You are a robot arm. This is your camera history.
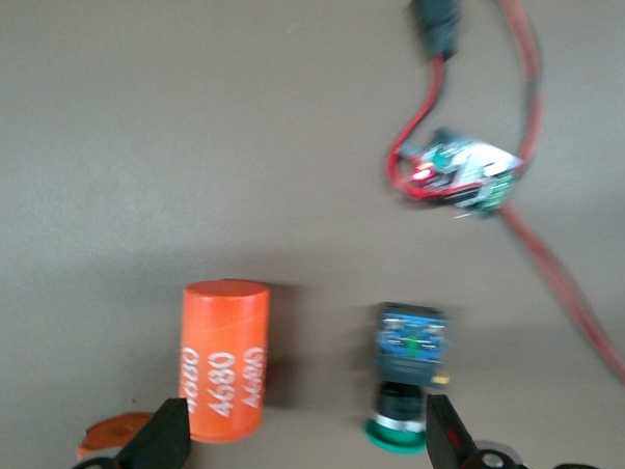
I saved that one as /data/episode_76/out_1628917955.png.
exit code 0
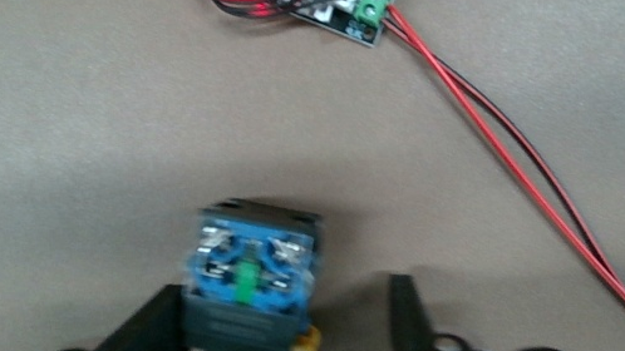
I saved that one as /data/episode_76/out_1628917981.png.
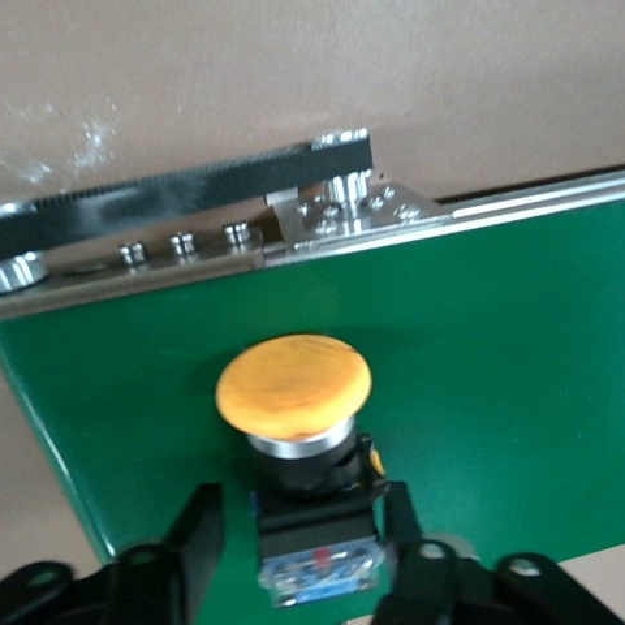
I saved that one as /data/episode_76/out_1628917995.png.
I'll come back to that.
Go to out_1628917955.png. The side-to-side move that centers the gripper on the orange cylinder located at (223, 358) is 4.5 centimetres to the left.
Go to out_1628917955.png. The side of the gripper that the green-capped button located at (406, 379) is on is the right.
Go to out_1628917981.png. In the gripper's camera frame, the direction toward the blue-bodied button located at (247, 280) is up.
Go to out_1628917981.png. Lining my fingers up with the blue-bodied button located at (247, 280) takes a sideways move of 0.9 centimetres to the left.
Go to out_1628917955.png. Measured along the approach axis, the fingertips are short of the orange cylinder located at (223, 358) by 3.7 centimetres.
